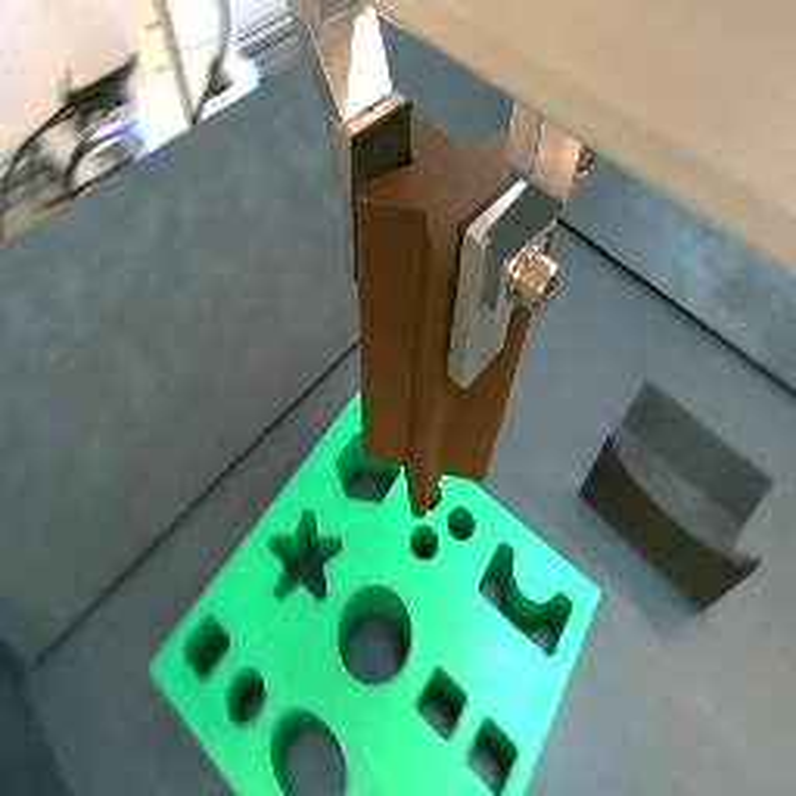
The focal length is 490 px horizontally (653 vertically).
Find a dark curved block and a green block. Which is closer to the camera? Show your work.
Dark curved block: pixel (682, 486), depth ≈ 43.7 cm
Green block: pixel (281, 638), depth ≈ 33.5 cm
Comparison: 33.5 < 43.7
Closer: green block
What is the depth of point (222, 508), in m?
0.436
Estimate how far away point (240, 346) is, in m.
0.449
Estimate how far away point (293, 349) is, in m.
0.479
